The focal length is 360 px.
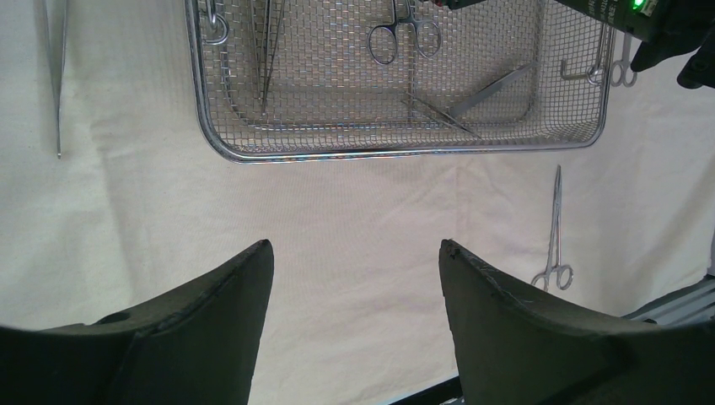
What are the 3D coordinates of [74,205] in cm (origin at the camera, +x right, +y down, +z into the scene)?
(-18.2, 0.1, 22.9)

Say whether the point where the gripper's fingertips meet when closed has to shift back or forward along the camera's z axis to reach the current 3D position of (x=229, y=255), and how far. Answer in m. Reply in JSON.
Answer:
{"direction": "forward", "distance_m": 0.127}

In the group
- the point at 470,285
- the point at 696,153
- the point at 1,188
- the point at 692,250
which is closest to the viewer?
the point at 470,285

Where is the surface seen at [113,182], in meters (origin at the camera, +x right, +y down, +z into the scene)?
(-0.161, -0.014, 0.236)

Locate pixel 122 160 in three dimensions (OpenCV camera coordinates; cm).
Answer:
(-15.6, -2.8, 23.6)

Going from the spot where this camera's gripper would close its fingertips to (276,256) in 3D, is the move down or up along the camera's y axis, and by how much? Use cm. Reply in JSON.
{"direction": "down", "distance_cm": 2.5}

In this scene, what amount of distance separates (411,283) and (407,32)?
23.0 cm

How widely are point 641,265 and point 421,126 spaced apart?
17.41 inches

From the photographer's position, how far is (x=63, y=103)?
21.8cm

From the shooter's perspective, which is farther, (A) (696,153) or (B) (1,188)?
(A) (696,153)

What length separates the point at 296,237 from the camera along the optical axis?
297mm

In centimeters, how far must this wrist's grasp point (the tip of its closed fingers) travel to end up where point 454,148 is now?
15.0

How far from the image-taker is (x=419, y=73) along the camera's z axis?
1.044 ft

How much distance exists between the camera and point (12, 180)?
0.214 metres

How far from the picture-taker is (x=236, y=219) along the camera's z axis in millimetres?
274

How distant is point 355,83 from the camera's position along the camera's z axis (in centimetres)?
29.5

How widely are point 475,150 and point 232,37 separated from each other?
19.5cm

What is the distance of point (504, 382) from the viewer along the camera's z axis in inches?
3.26

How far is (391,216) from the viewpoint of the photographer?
332 millimetres

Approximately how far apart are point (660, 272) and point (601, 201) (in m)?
0.210

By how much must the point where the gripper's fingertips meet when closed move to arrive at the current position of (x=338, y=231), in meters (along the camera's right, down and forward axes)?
(-0.016, 0.006, 0.163)

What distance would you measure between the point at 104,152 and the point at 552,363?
0.267 m

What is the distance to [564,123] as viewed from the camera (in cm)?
36.5

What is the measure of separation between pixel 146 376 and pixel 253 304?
59 mm

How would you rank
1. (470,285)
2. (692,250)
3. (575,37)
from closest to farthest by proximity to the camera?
1. (470,285)
2. (575,37)
3. (692,250)

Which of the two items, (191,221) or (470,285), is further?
(191,221)

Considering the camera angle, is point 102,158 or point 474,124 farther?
point 474,124
